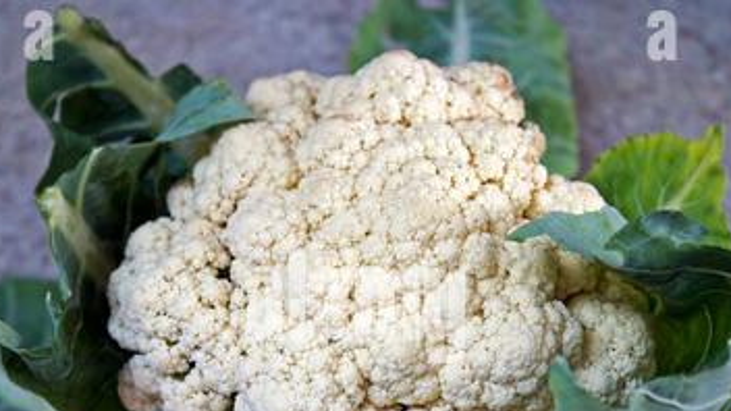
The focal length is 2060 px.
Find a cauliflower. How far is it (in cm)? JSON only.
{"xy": [370, 293], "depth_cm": 65.7}
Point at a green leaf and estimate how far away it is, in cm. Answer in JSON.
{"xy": [102, 208], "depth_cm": 70.5}
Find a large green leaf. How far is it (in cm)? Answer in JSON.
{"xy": [688, 351], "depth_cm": 67.9}
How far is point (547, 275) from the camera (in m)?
0.665
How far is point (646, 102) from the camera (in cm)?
84.2
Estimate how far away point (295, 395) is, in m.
0.656
